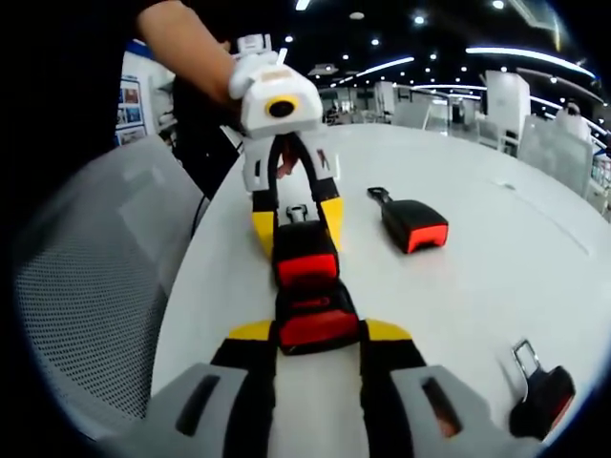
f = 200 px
### distance camera the point at (x=410, y=85)
(in inches) Digits only.
170.1

### What's the distance to the point at (x=452, y=101) from the camera position (inches)? Digits only.
147.1

### Tell me how far into the scene the point at (x=318, y=404) sits, measured from the camera. (in inches) Digits only.
3.3

### Along the viewing direction, how far away is the point at (x=198, y=217) (inches)? Digits only.
12.6

### Which lies at the greater depth: the point at (x=188, y=351) or the point at (x=463, y=167)?
point at (x=463, y=167)

